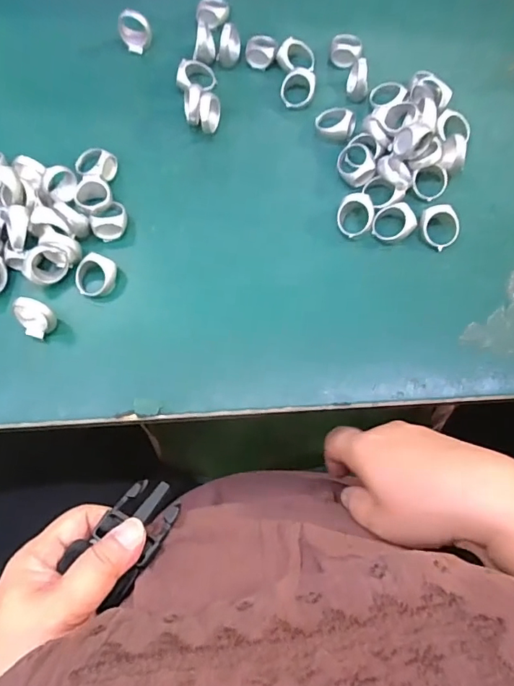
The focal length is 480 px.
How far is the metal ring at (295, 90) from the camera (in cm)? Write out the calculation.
Edges: (298, 67), (298, 109)
Actual span ≈ 3.0 cm
Span in pixels = 109 − 67 = 42 px
Depth = focal length × actual span / span in pixels = 480 × 3.0 / 42 = 34.3 cm
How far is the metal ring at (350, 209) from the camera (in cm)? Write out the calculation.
Edges: (354, 192), (354, 238)
Actual span ≈ 3.1 cm
Span in pixels = 238 − 192 = 46 px
Depth = focal length × actual span / span in pixels = 480 × 3.1 / 46 = 32.3 cm
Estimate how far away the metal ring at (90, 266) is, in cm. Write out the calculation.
Edges: (93, 252), (93, 298)
Actual span ≈ 2.9 cm
Span in pixels = 298 − 252 = 46 px
Depth = focal length × actual span / span in pixels = 480 × 2.9 / 46 = 30.3 cm
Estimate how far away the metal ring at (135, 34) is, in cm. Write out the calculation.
Edges: (134, 10), (134, 54)
Actual span ≈ 3.3 cm
Span in pixels = 54 − 10 = 44 px
Depth = focal length × actual span / span in pixels = 480 × 3.3 / 44 = 36.0 cm
